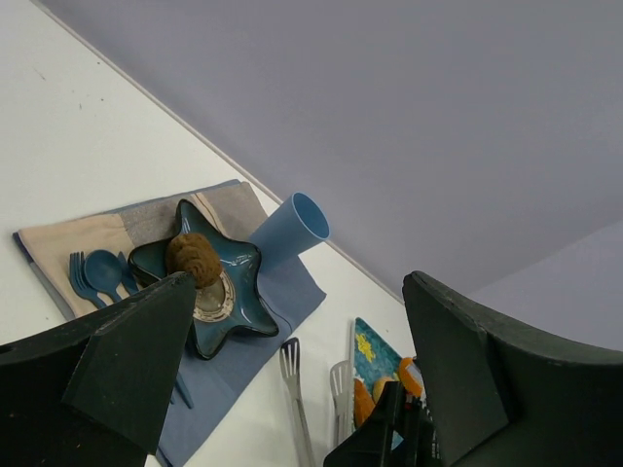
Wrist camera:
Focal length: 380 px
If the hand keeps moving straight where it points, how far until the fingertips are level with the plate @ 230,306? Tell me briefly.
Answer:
The axial distance from the jaws to the plate @ 230,306 is 16.9 cm.
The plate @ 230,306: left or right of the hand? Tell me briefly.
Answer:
To grasp the plate @ 230,306, the jaws have to slide left.
